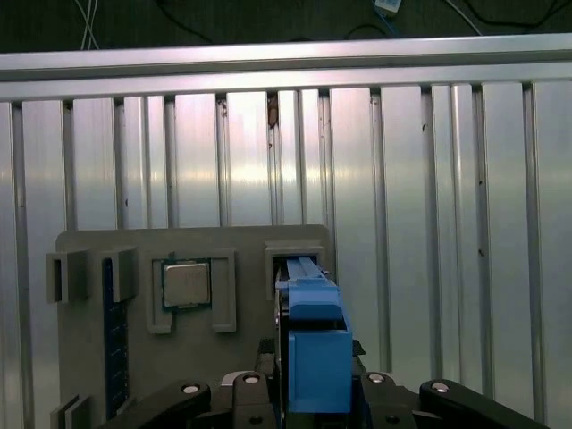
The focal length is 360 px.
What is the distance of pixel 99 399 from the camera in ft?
0.868

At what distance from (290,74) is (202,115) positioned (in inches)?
2.98

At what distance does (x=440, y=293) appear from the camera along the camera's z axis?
275 mm

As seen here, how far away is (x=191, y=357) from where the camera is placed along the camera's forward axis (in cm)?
26.5

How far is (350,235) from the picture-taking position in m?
0.274

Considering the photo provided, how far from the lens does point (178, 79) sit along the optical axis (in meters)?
0.275

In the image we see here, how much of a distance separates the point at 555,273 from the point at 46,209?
15.79 inches

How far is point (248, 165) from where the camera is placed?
10.80 inches

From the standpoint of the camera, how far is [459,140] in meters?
0.276

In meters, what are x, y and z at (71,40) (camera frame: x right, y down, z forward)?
(-0.667, -0.560, 1.103)

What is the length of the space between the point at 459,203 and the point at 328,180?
4.11 inches

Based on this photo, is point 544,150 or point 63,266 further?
point 544,150

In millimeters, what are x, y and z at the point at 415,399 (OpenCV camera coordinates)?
(41, 56, 109)

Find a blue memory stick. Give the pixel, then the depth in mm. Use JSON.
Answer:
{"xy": [108, 339], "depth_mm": 243}

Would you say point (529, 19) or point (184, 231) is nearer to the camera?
point (184, 231)

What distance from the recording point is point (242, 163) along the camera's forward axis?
27.4 centimetres

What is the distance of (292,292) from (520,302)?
0.778 feet

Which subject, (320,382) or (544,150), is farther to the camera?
(544,150)
